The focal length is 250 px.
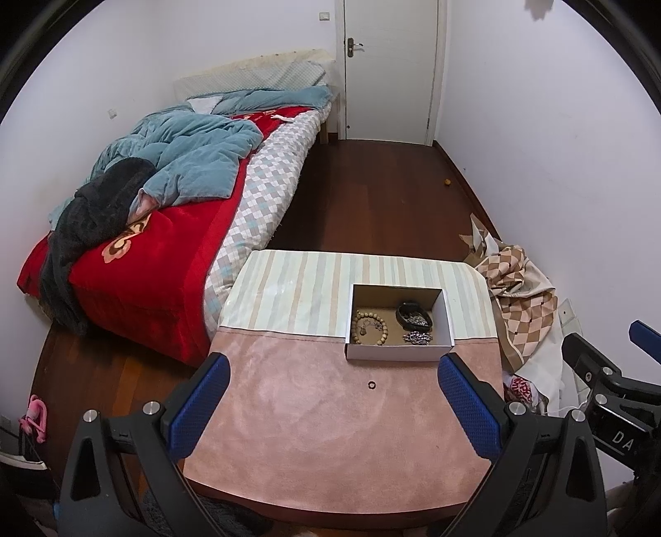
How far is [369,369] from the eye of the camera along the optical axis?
431 mm

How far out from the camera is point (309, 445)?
0.346 m

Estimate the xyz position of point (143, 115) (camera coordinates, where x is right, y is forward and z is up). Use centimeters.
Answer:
(-178.6, 150.0, 156.1)

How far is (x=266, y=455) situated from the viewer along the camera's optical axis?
0.332 m

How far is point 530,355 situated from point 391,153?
6.364 ft

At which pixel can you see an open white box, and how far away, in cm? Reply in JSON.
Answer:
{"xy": [397, 351], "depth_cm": 39.8}

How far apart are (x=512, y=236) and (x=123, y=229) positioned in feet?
5.631

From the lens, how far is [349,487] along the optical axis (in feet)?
0.978

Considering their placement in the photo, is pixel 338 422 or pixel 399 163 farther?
pixel 399 163

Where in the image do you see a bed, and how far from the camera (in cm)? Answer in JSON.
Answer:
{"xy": [165, 248], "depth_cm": 55.2}

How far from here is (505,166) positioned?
41.15 inches

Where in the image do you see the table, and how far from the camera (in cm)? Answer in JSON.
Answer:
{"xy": [310, 434], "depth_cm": 35.9}

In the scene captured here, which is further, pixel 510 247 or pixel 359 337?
pixel 510 247

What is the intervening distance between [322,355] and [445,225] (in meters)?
1.239

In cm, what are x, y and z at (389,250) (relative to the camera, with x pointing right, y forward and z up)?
(28.7, 124.5, 14.7)

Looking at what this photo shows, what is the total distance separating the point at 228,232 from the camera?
0.621 metres

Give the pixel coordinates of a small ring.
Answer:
(372, 384)

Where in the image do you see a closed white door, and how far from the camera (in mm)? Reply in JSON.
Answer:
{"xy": [391, 70], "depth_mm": 1598}

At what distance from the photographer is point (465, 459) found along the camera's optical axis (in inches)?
12.13

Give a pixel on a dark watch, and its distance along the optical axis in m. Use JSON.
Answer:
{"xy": [413, 316], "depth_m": 0.492}

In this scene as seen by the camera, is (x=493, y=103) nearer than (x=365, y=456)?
No

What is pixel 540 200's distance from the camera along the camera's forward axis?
31.06 inches

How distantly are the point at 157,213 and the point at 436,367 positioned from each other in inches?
35.19
